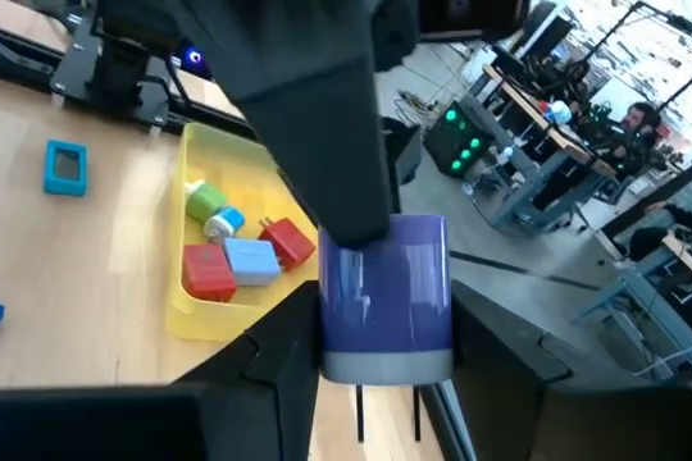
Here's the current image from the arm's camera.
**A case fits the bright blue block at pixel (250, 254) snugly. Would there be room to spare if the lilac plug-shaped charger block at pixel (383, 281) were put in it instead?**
yes

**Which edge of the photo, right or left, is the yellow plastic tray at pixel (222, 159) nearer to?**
left

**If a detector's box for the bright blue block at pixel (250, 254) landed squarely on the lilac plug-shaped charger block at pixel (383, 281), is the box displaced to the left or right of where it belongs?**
right

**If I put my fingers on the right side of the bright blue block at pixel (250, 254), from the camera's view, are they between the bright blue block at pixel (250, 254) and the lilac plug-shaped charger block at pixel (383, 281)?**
yes

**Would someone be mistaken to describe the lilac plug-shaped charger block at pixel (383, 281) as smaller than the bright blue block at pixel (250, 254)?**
no

